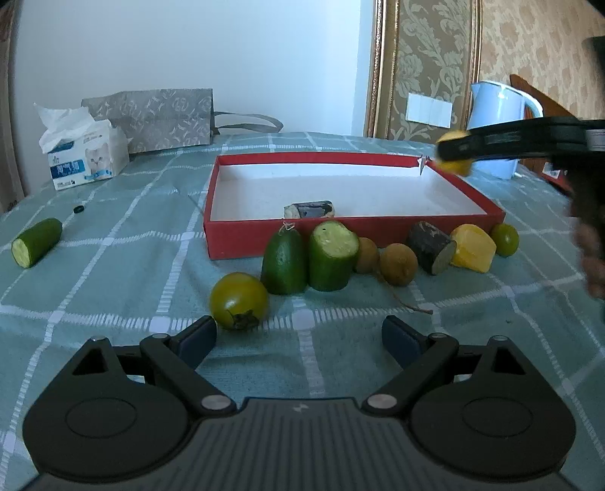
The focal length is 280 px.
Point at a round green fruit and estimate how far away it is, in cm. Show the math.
Pixel: (238, 300)
Endpoints: (209, 302), (268, 299)
Size in the image = sqrt((268 - 209)**2 + (302 - 299)**2) = 59 px
Physical size ~ 3.4 cm
Depth = focal length * physical size / size in the image = 280 * 3.4 / 59 = 16.1 cm
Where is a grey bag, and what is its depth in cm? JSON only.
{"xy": [151, 113], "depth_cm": 45.4}
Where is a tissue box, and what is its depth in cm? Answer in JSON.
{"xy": [84, 159], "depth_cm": 34.1}
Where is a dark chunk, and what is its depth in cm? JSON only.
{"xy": [431, 245], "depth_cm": 20.7}
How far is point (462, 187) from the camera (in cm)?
33.5
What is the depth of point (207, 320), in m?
0.131
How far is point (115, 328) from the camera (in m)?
0.150
